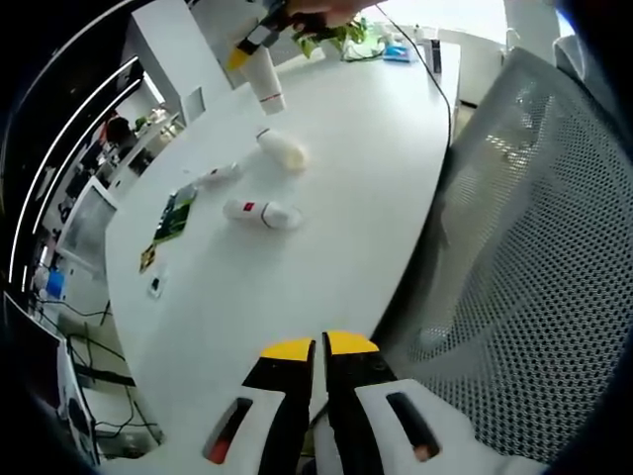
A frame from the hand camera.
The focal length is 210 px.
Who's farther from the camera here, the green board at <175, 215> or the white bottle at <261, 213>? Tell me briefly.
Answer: The farther one is the green board.
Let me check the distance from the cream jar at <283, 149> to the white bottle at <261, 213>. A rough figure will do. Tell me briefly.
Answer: Looks like 5in.
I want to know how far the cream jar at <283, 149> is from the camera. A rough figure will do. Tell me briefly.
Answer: Around 12in.
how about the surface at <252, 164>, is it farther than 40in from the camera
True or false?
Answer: false
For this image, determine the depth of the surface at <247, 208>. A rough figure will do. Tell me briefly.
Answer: It's 11in away.
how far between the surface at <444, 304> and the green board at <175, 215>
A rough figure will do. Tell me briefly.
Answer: Best guess: 19in.
